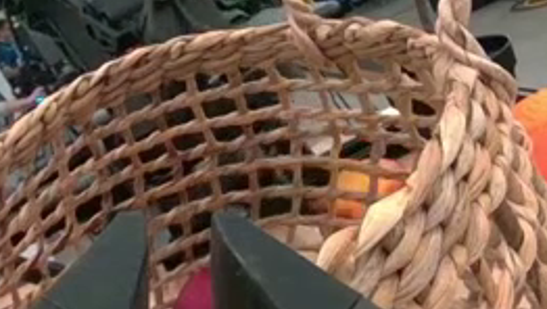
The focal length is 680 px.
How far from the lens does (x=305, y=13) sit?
361 mm

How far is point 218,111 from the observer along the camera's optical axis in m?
0.42

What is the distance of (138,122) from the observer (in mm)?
402

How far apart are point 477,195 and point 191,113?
0.23 metres

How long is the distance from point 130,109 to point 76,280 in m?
0.34

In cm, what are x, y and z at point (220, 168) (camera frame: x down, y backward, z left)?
(0.8, -42.1, 3.4)

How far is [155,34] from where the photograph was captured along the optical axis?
54.1cm

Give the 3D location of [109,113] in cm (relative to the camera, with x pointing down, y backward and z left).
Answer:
(-2.5, -40.0, 10.0)

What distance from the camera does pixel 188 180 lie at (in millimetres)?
419

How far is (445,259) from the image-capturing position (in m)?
0.21

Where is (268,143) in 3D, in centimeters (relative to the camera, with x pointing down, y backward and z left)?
(-0.7, -41.5, 0.5)

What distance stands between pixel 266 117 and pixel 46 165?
0.13 meters

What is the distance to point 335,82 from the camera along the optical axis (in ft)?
1.27

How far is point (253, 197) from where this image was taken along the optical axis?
416 millimetres

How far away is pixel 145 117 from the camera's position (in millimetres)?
403
